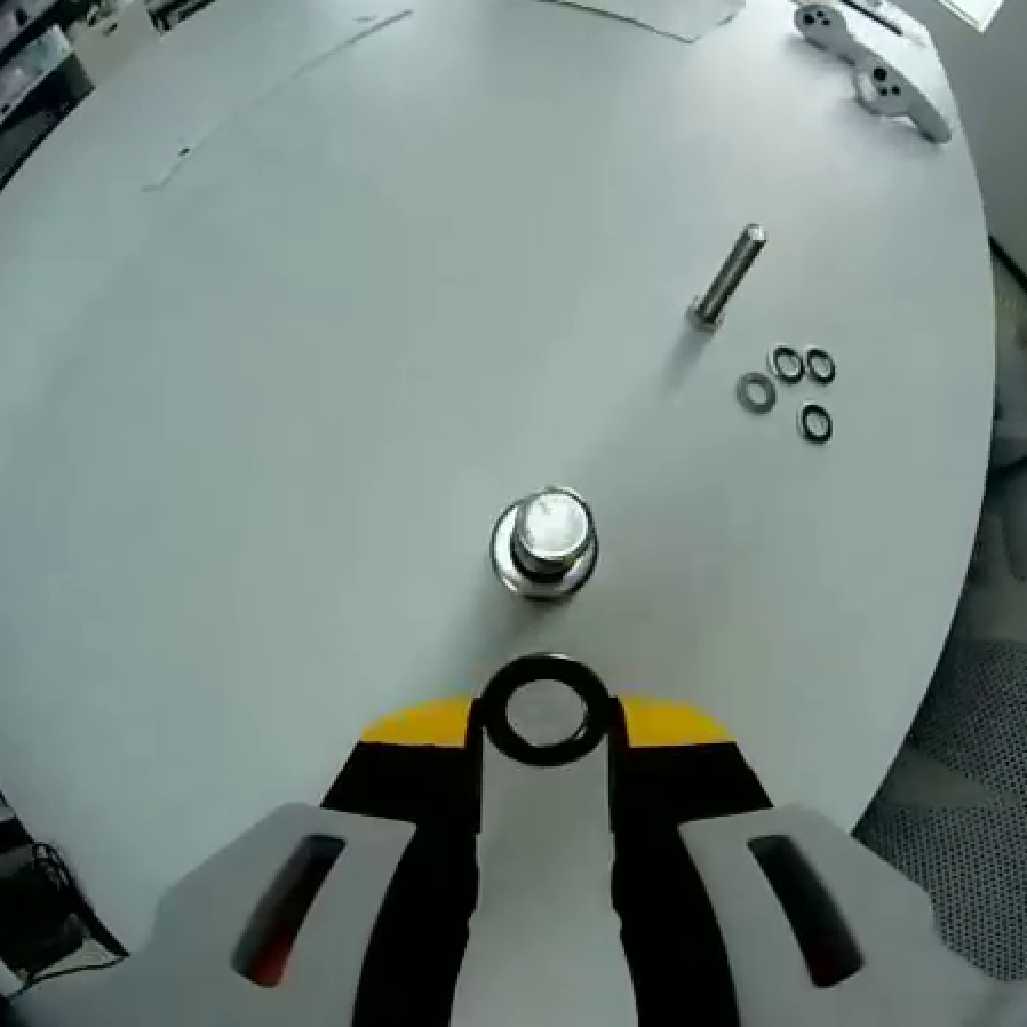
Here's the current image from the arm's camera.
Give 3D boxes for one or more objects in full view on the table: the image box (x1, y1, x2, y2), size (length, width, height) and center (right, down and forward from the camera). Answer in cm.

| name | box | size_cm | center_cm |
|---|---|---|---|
| silver metal bolt | [688, 224, 766, 332] | [1.3, 1.0, 6.2] | [8.4, -9.0, 16.4] |

